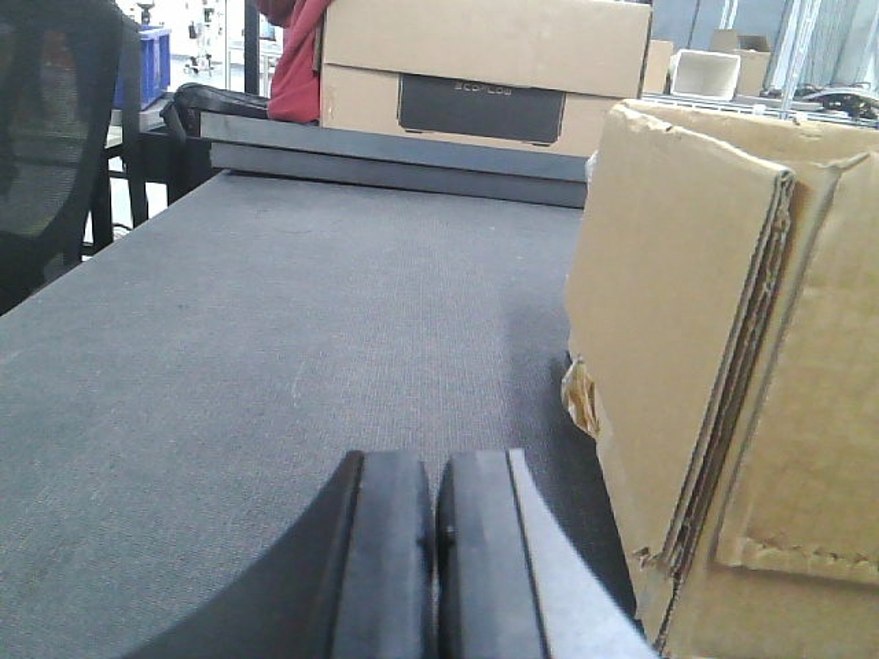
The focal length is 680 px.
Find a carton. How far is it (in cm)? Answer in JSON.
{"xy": [514, 74], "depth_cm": 95.7}
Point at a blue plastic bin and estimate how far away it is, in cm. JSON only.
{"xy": [154, 37], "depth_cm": 142.1}
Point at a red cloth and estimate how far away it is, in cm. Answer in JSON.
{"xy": [294, 102], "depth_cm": 94.8}
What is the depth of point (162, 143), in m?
1.284
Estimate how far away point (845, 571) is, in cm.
22.8
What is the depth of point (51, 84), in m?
1.087
